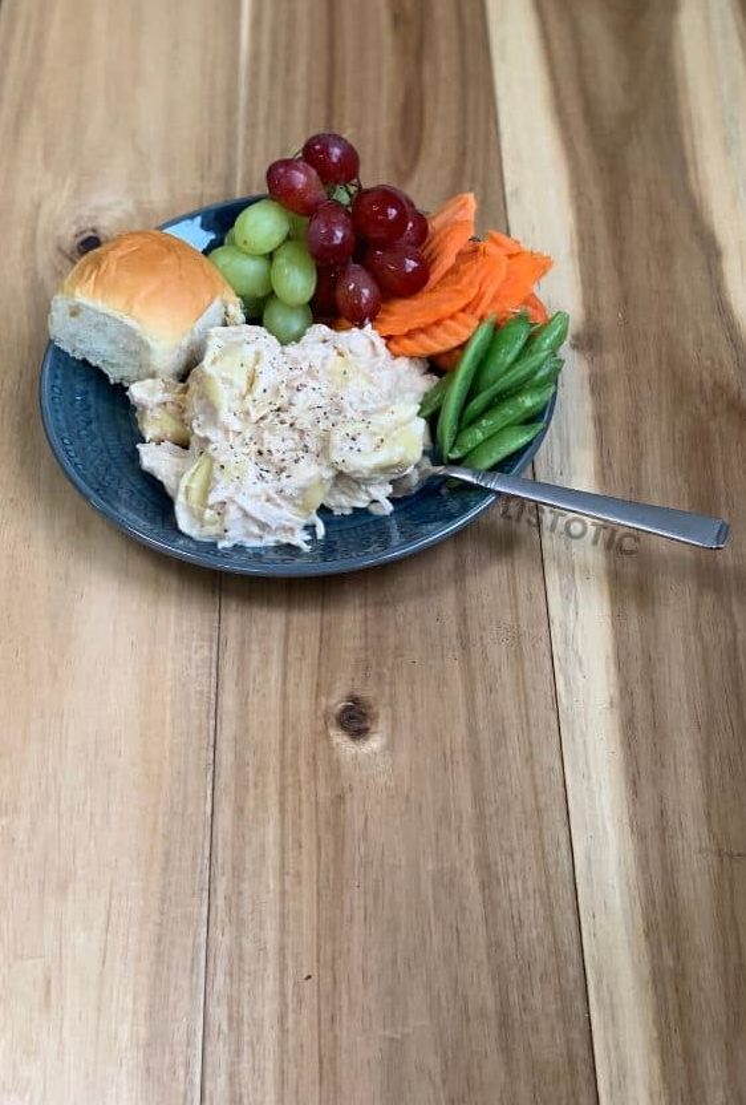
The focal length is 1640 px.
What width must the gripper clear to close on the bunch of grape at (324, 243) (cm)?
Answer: 8.6
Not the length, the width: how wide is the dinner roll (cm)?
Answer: 7.7
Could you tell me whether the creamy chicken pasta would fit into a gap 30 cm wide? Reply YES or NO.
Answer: YES
